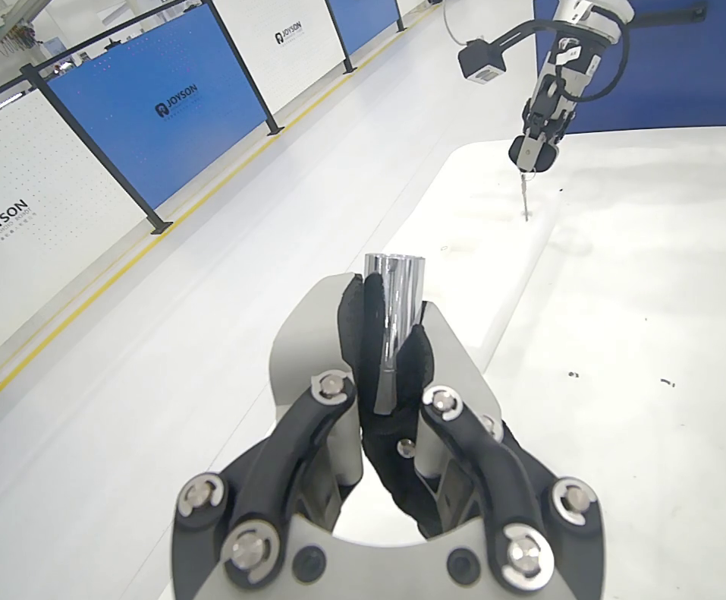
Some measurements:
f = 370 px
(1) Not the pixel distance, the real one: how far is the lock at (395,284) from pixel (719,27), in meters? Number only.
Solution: 0.773
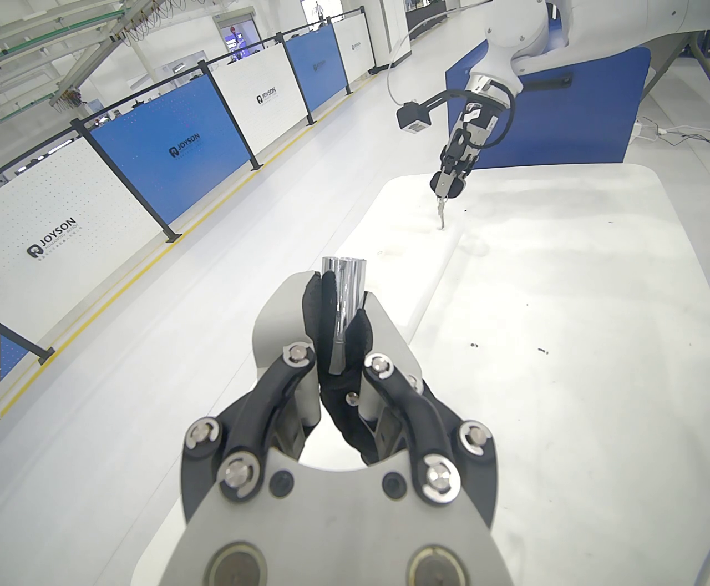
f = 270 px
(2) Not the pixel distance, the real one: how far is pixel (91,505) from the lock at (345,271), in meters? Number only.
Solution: 1.674
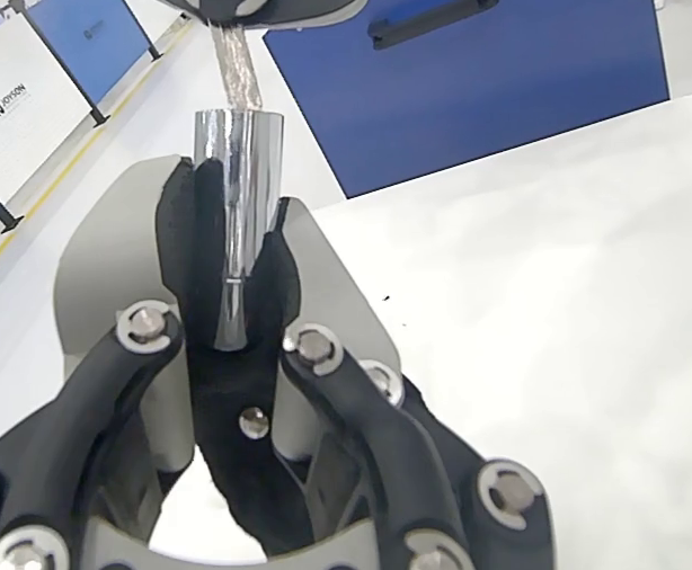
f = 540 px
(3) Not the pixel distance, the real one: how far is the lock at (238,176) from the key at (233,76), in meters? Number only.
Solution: 0.027
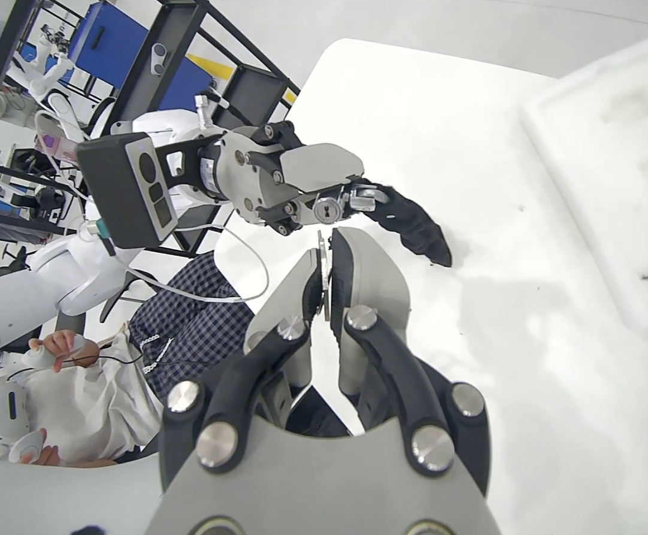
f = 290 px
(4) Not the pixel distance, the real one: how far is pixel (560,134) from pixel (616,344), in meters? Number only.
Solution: 0.258
